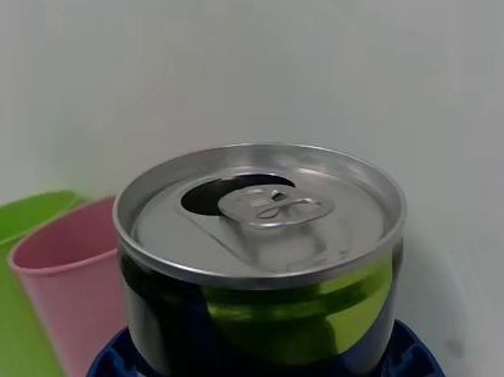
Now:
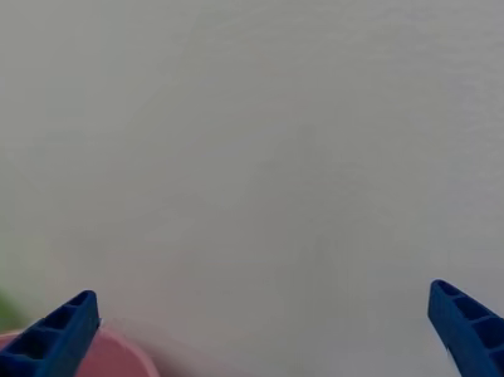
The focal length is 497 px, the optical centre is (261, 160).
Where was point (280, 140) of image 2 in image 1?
[224, 49]
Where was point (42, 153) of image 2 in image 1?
[105, 94]
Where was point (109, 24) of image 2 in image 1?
[134, 12]
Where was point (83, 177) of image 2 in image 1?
[130, 101]
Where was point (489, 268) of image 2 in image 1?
[320, 84]
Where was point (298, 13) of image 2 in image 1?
out of view
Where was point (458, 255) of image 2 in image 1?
[307, 83]
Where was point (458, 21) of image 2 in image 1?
out of view
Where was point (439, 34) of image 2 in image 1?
out of view
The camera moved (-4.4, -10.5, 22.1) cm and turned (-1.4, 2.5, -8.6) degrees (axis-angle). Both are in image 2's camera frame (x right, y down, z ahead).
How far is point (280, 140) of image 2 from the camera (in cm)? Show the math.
Same point in image 1: (224, 49)
Lens distortion: small
Corrected for the turn = (224, 49) rotated by (1.4, -2.5, 8.6) degrees = (220, 30)
Shift in y = 30 - 140 = -110 px
Pixels from centre = 30 - 160 = -130 px
Depth = (focal length × move down - pixels from centre × move ahead) / shift = (497 × (-10.5) - (-130) × 22.1) / (-110) = (-5218.5 - (-2873)) / (-110) = -2345.5 / (-110) = 21.3 cm
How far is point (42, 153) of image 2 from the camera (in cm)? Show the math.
Same point in image 1: (105, 94)
Lens distortion: small
Corrected for the turn = (105, 94) rotated by (1.4, -2.5, 8.6) degrees = (93, 56)
Shift in y = 56 - 153 = -97 px
Pixels from centre = 56 - 160 = -104 px
Depth = (focal length × move down - pixels from centre × move ahead) / shift = (497 × (-10.5) - (-104) × 22.1) / (-97) = (-5218.5 - (-2298.4)) / (-97) = -2920.1 / (-97) = 30.1 cm
